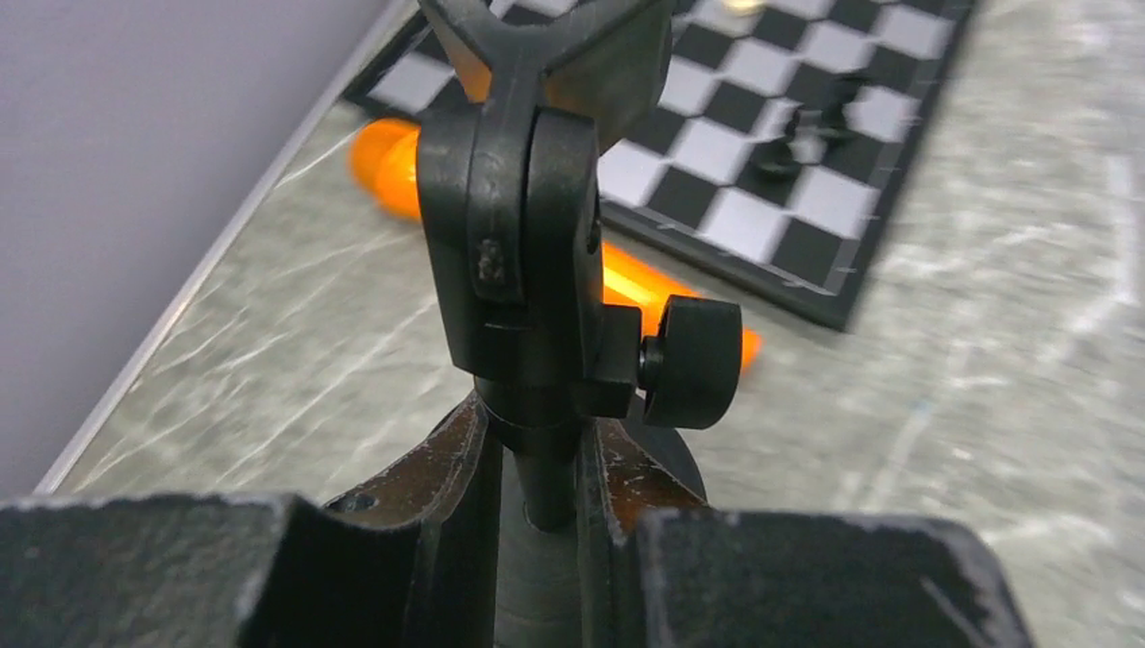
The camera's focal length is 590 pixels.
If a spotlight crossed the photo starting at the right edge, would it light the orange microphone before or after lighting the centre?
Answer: after
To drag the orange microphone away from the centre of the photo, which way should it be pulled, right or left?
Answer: left
